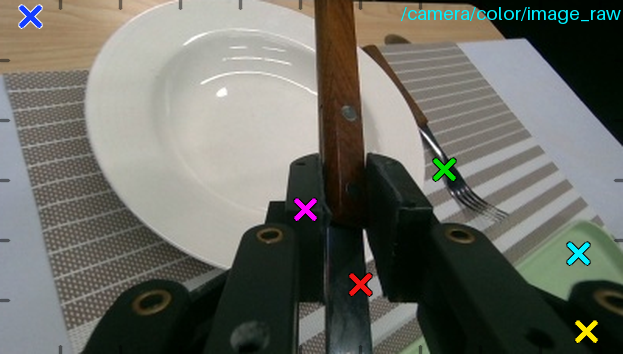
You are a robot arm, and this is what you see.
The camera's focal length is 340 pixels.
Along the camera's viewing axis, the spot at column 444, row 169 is 30.1 cm out.
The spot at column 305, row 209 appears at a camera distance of 7.6 cm.
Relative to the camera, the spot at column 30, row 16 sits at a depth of 24.6 cm.
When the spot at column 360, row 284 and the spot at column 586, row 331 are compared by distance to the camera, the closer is the spot at column 586, row 331.
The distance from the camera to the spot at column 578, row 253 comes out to 30.7 cm.
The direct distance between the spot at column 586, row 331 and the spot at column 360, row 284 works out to 4.3 cm.
